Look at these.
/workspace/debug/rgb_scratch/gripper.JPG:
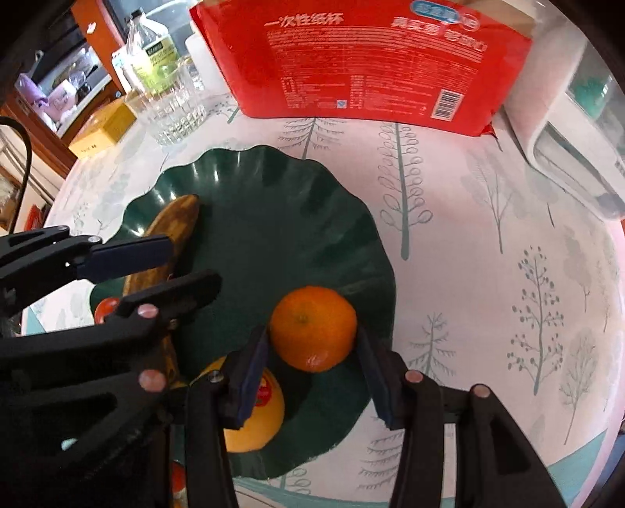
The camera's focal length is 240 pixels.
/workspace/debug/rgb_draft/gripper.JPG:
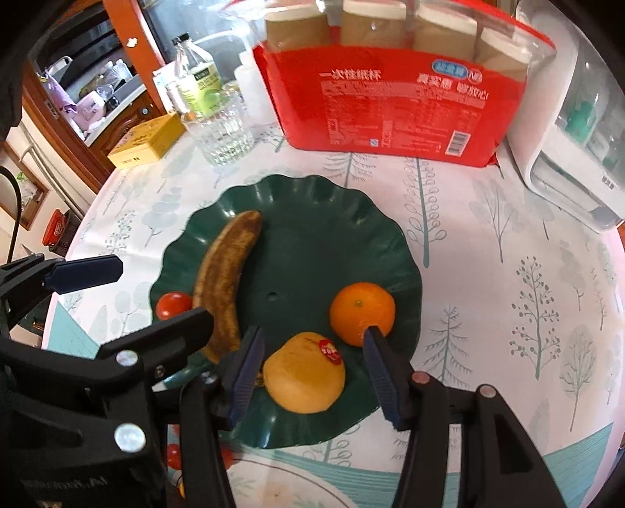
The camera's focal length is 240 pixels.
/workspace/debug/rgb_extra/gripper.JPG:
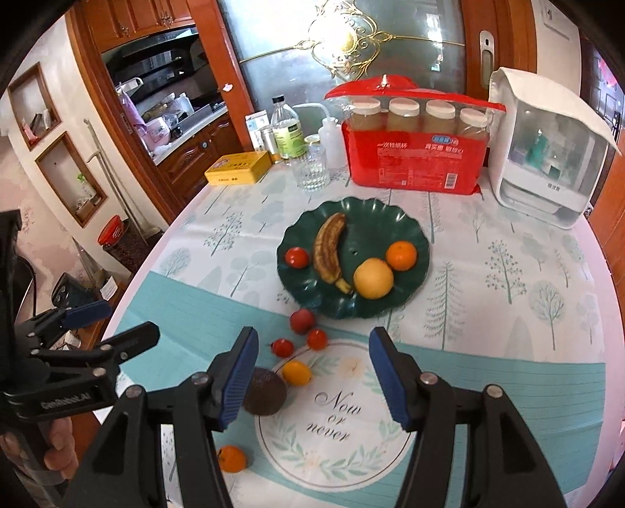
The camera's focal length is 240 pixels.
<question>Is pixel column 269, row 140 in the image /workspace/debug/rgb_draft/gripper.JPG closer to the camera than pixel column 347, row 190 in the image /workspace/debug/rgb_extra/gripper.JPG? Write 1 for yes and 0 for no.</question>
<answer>1</answer>
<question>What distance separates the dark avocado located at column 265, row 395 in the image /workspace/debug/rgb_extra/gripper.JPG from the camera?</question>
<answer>23.4 centimetres</answer>
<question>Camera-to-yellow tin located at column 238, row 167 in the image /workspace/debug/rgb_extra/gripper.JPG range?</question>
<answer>57.8 centimetres</answer>
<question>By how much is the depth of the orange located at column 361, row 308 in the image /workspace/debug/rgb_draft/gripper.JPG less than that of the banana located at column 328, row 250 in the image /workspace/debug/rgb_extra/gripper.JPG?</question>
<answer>20.1 centimetres</answer>
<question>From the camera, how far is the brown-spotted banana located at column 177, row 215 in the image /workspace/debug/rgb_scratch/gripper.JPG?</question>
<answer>15.0 centimetres</answer>
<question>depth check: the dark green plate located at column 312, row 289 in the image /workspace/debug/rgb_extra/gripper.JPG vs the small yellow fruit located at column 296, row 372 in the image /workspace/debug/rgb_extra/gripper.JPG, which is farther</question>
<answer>the dark green plate</answer>
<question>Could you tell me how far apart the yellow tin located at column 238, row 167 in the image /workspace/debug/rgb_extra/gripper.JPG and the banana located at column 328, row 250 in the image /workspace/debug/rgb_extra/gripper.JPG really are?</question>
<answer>39.9 centimetres</answer>
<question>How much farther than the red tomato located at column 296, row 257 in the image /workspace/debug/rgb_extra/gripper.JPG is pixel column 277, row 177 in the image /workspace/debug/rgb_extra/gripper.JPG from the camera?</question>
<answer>22.1 centimetres</answer>
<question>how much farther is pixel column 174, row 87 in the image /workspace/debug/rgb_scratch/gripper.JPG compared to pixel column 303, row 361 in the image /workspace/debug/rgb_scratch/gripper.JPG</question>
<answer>5.7 centimetres</answer>
